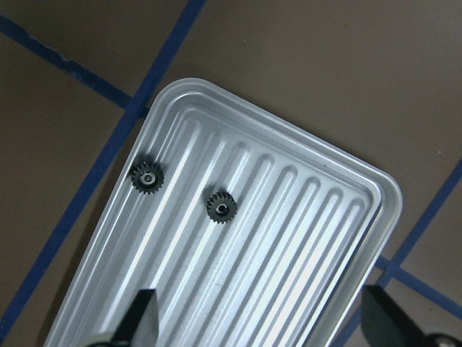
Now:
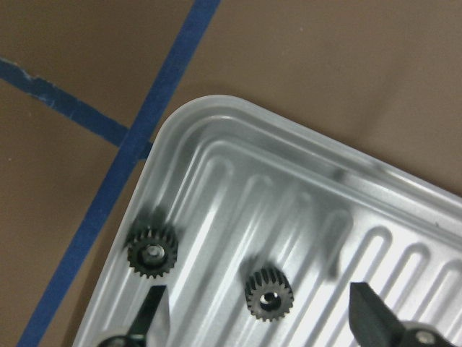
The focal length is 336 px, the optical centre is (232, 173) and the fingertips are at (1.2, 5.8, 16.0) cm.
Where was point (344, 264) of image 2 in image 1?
[269, 189]
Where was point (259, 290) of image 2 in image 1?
[215, 202]
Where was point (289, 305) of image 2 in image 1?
[234, 212]
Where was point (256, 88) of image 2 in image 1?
[217, 75]
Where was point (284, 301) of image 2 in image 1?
[231, 209]
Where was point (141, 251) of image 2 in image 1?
[140, 177]
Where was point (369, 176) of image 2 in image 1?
[284, 134]
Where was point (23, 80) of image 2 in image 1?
[60, 61]
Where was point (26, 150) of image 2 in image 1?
[60, 108]
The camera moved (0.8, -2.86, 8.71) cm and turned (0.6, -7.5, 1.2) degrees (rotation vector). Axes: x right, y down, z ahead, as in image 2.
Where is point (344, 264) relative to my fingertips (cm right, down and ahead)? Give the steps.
Match in image 1: (269, 189)
Lens distortion: small
Corrected for the turn = (269, 189) rotated by (-0.6, 7.5, -1.2) degrees = (315, 192)
Shift in y = 192 - 264 = -72 px
Pixels from centre = 192 - 173 = 19 px
Depth = (focal length * move down - pixels from centre * move ahead) / shift = (336 * (-2.86) - 19 * 8.71) / (-72) = (-960.96 - 165.49) / (-72) = -1126.45 / (-72) = 15.6 cm
Right of the camera = (x - centre x) * depth / focal length = (344 - 232) * 15.6 / 336 = 5.2 cm
Down from the camera = (y - centre y) * depth / focal length = (264 - 173) * 15.6 / 336 = 4.2 cm
Offset = (right, down, depth) - fingertips = (5.2, 4.2, 15.6) - (1.2, 5.8, 16.0) = (4.0, -1.6, -0.4) cm
Would closing now pinch that exact spot? maybe
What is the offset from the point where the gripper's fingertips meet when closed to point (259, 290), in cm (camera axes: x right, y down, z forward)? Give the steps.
Match in image 1: (215, 202)
Lens distortion: small
Corrected for the turn = (215, 202) rotated by (-0.6, 7.5, -1.2) degrees = (260, 206)
Shift in y = 206 - 290 = -84 px
Pixels from centre = 206 - 173 = 33 px
Depth = (focal length * move down - pixels from centre * move ahead) / shift = (336 * (-2.86) - 33 * 8.71) / (-84) = (-960.96 - 287.43) / (-84) = -1248.39 / (-84) = 14.9 cm
Right of the camera = (x - centre x) * depth / focal length = (259 - 232) * 14.9 / 336 = 1.2 cm
Down from the camera = (y - centre y) * depth / focal length = (290 - 173) * 14.9 / 336 = 5.2 cm
Offset = (right, down, depth) - fingertips = (1.2, 5.2, 14.9) - (1.2, 5.8, 16.0) = (0.0, -0.6, -1.1) cm
Would closing now pinch that exact spot? yes
